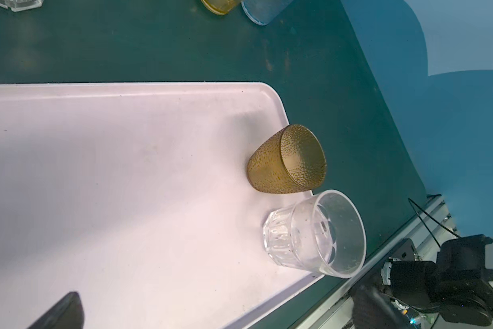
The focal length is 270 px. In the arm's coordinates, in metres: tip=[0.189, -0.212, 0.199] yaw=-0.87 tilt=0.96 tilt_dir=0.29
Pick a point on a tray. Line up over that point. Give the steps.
Tray: at (104, 199)
Where the gripper would land: (110, 280)
Offset right in the image: about -0.015 m
Offset up in the image: about 0.065 m
Image right, in the arm's axes = (cos(yaw), sin(yaw)) = (cos(-0.87), sin(-0.87)) = (0.645, -0.764)
Image up, in the arm's axes = (-sin(yaw), cos(yaw)) = (0.764, 0.645)
Move = offset right * image right + offset up * image up = -0.015 * (0.645, -0.764) + 0.065 * (0.764, 0.645) = (0.040, 0.053) m
New position = tip + move = (0.189, -0.212) + (0.040, 0.053) = (0.229, -0.159) m
Length of the move = sqrt(0.040^2 + 0.053^2) = 0.066 m
Lined up before the move (within 0.02 m)? 0.066 >= 0.02, so no
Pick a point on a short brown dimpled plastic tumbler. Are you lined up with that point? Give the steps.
Short brown dimpled plastic tumbler: at (288, 164)
Where the gripper would land: (110, 280)
Offset right in the image: about 0.155 m
Offset up in the image: about 0.103 m
Image right, in the arm's axes = (cos(yaw), sin(yaw)) = (cos(-0.87), sin(-0.87)) = (0.645, -0.764)
Image up, in the arm's axes = (-sin(yaw), cos(yaw)) = (0.764, 0.645)
Move = offset right * image right + offset up * image up = 0.155 * (0.645, -0.764) + 0.103 * (0.764, 0.645) = (0.179, -0.052) m
New position = tip + move = (0.189, -0.212) + (0.179, -0.052) = (0.368, -0.264) m
Length of the move = sqrt(0.179^2 + (-0.052)^2) = 0.186 m
Lined up (within 0.02 m)? 0.186 >= 0.02, so no
